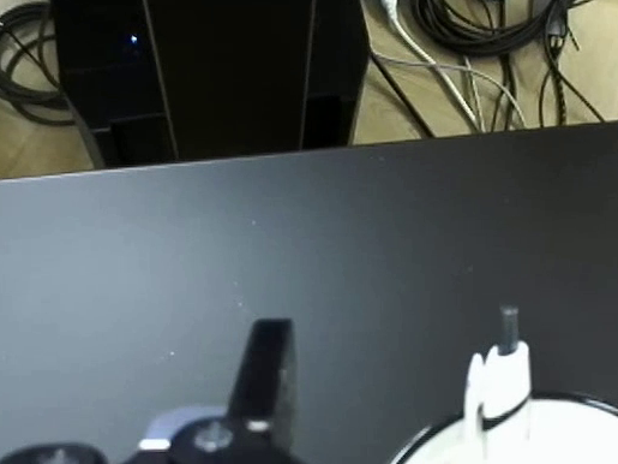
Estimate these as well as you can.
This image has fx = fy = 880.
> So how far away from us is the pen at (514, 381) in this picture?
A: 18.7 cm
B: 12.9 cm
A: 18.7 cm
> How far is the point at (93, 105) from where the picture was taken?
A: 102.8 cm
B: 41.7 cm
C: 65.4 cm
C: 65.4 cm
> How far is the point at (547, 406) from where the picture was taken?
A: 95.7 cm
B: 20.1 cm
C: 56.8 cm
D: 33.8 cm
B: 20.1 cm
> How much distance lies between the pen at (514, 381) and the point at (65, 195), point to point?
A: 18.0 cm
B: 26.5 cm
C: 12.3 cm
A: 18.0 cm
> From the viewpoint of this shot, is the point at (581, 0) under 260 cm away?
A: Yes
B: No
A: Yes
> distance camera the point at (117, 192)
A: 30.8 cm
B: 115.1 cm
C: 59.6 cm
A: 30.8 cm
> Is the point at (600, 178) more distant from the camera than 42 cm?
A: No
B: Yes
A: No
